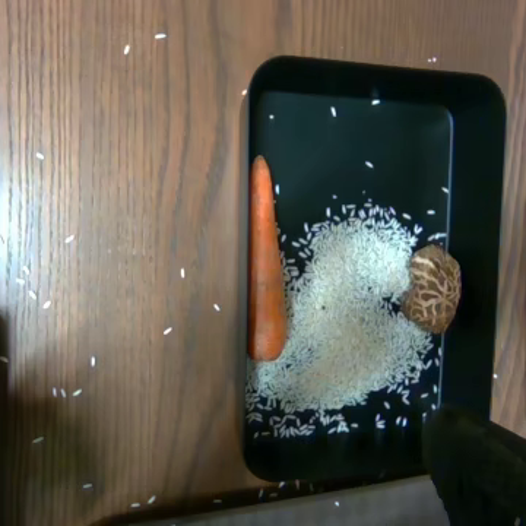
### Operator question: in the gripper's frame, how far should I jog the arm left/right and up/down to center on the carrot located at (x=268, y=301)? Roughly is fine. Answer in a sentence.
Aligning the claw with the carrot located at (x=268, y=301) in the tool frame takes 43 millimeters right and 86 millimeters down.

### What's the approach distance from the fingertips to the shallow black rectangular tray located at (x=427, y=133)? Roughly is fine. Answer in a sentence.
The axial distance from the jaws to the shallow black rectangular tray located at (x=427, y=133) is 288 millimeters.

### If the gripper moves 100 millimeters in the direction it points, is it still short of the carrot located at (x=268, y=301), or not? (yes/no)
yes

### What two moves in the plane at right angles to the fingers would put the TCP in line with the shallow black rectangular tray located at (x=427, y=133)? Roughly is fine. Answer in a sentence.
The horizontal and vertical correction to target the shallow black rectangular tray located at (x=427, y=133) is 167 millimeters right and 5 millimeters up.

